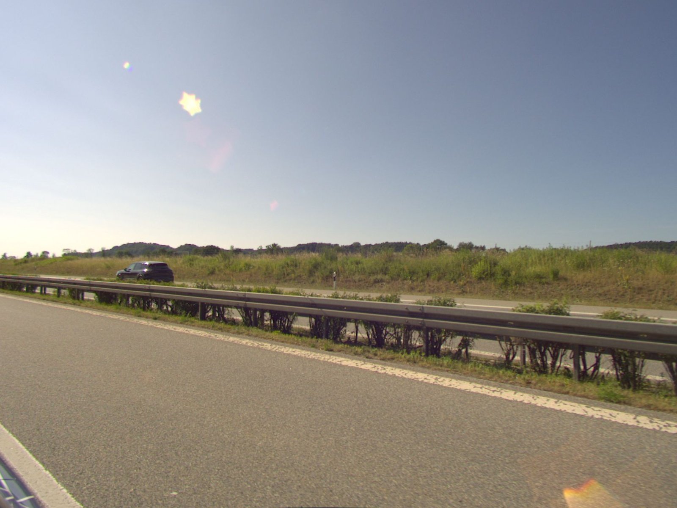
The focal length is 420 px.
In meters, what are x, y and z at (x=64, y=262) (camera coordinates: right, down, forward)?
(-44.14, 1.37, 66.58)

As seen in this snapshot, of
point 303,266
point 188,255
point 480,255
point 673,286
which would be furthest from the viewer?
point 188,255

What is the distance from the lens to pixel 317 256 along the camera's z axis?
35.5 meters

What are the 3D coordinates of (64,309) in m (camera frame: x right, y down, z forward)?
(-8.18, 1.62, 12.36)

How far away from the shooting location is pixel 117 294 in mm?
12066

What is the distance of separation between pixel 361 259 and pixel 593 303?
1805cm

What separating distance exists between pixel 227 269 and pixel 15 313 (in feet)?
88.9

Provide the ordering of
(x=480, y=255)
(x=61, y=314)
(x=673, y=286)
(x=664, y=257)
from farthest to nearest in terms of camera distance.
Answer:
(x=480, y=255), (x=664, y=257), (x=673, y=286), (x=61, y=314)

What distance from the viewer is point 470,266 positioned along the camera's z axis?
83.3ft

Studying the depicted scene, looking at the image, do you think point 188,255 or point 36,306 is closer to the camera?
point 36,306

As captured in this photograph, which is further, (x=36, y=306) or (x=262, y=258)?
(x=262, y=258)

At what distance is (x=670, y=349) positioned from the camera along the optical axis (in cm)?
431

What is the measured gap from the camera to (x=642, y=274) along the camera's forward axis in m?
20.0

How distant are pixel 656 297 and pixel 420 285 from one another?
35.7 feet

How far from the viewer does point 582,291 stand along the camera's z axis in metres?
20.2

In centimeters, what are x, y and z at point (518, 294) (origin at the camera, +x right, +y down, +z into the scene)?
(900, 196, 2145)

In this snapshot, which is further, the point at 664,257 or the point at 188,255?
the point at 188,255

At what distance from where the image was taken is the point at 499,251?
88.6 feet

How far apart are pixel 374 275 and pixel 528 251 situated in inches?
371

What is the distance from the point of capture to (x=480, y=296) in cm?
1878

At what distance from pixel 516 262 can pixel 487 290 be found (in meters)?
3.37

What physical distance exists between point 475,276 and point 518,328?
19613mm

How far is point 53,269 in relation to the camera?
62.2 meters
